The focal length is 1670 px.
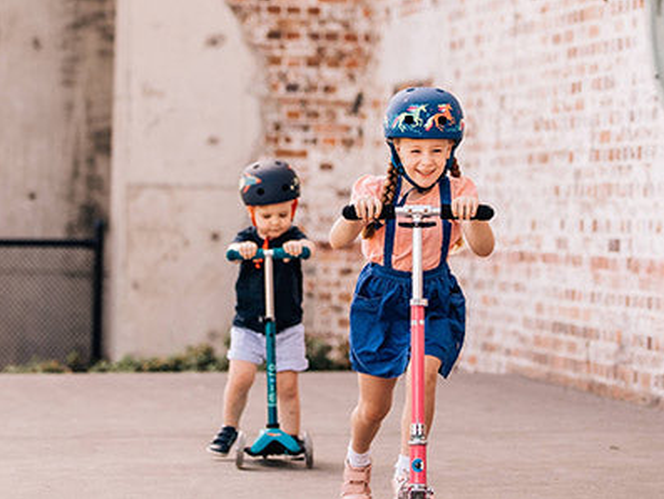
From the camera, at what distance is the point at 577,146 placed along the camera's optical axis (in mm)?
10312

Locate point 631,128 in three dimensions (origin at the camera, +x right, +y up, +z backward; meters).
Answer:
(1.75, 0.71, -9.69)

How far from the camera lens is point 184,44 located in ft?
43.3

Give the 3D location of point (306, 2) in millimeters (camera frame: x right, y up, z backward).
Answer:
(-198, 1948, -13187)

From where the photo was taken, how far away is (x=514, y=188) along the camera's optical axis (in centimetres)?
1117

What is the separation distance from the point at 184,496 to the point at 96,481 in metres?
0.52

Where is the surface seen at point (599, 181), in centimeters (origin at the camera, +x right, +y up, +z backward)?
(162, 41, -1003)

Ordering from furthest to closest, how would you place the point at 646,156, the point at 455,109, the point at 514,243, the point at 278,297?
the point at 514,243 > the point at 646,156 > the point at 278,297 > the point at 455,109

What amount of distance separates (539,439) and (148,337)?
5.75 metres

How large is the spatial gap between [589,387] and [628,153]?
147 cm

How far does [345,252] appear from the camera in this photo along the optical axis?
13356 mm

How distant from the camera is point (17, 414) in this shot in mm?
9090

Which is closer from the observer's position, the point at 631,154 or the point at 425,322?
the point at 425,322

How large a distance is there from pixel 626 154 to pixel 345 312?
13.4 feet

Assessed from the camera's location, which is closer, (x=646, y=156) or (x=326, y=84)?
(x=646, y=156)

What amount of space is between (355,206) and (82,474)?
6.76 feet

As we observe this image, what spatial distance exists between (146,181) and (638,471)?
6856 millimetres

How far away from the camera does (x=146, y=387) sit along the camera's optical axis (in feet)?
34.4

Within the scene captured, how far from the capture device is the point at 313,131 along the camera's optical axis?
43.5 feet

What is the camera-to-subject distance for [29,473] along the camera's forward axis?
7034 mm

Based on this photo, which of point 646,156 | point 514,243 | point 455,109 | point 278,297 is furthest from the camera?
point 514,243

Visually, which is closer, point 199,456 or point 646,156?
point 199,456

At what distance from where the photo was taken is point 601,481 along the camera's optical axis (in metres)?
6.84
